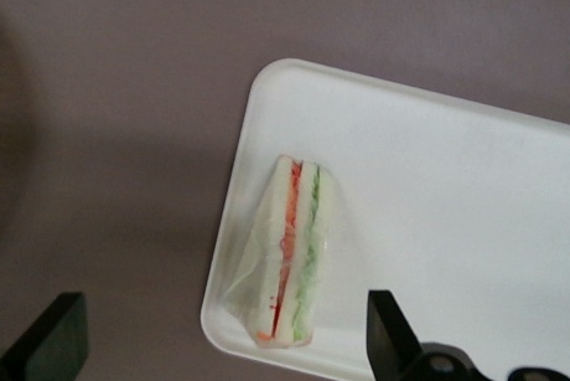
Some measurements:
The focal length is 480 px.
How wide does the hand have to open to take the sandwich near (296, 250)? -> It's about 7.8 centimeters across.
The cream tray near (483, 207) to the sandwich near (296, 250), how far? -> About 16.6 centimeters.
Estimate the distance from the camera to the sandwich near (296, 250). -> I'd say 41.4 centimeters.
